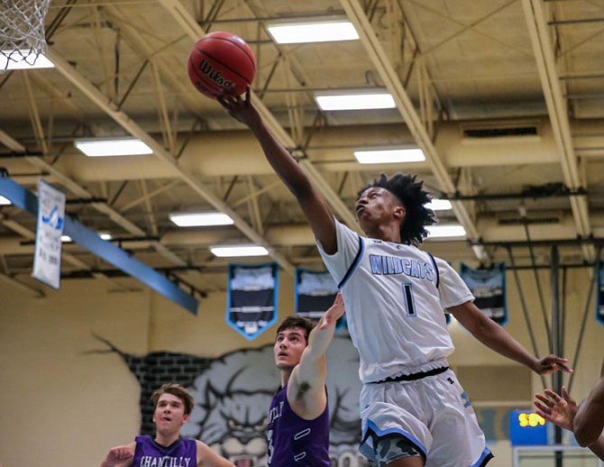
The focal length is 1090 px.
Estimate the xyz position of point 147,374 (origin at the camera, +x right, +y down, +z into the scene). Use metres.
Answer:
(-3.45, 3.14, 24.36)

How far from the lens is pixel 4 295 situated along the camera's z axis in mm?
25578

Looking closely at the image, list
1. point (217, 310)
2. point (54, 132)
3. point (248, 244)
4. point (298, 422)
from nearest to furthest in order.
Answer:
point (298, 422) < point (54, 132) < point (248, 244) < point (217, 310)

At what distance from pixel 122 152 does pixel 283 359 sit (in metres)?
10.5

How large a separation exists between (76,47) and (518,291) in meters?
11.2

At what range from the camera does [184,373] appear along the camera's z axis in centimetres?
2438

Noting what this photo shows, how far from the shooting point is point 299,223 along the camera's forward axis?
21016mm

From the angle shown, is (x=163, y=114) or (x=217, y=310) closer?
(x=163, y=114)

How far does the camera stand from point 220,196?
730 inches

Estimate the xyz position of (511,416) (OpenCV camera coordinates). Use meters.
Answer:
(3.35, 2.92, 17.47)

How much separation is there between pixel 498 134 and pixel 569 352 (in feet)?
25.5

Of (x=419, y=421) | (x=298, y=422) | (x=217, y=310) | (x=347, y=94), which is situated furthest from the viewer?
(x=217, y=310)

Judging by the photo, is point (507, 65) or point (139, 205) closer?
point (507, 65)

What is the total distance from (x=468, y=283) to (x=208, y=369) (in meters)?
7.30

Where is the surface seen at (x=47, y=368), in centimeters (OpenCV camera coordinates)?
(-581, 307, 2494)

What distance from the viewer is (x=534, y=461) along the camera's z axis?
1450cm

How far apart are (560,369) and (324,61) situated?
34.4 feet

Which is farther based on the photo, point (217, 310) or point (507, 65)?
point (217, 310)

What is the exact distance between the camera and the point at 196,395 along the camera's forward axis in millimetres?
24297

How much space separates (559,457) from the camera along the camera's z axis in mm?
14586

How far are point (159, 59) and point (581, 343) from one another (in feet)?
36.4

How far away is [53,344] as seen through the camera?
25.1 meters

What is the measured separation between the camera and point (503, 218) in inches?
817
